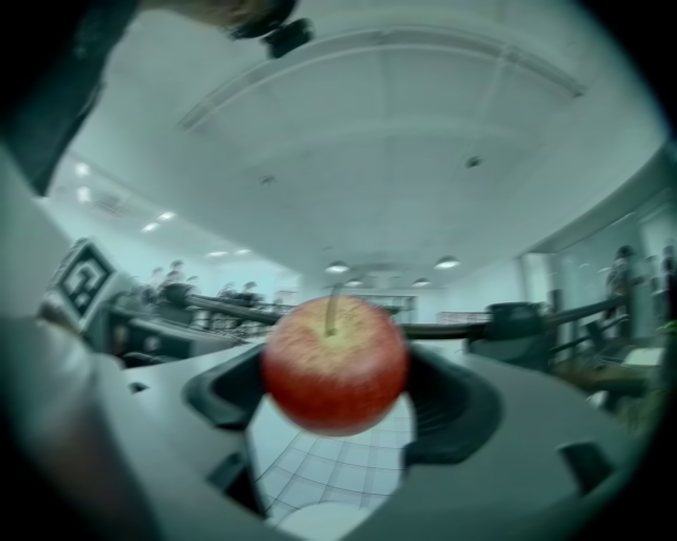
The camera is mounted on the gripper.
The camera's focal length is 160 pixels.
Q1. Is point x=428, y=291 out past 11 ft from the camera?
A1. yes

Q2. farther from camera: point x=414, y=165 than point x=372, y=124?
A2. yes

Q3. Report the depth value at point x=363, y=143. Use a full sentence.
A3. The camera sees point x=363, y=143 at a depth of 7.2 ft.

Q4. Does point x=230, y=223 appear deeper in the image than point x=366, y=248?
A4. no

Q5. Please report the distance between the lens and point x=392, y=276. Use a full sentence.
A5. By my estimate, point x=392, y=276 is 20.0 ft from the camera.

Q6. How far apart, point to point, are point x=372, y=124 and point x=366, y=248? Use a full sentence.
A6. Between point x=372, y=124 and point x=366, y=248, the distance is 12.9 ft.

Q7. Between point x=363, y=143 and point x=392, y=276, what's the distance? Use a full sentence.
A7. The distance of point x=363, y=143 from point x=392, y=276 is about 16.0 ft.

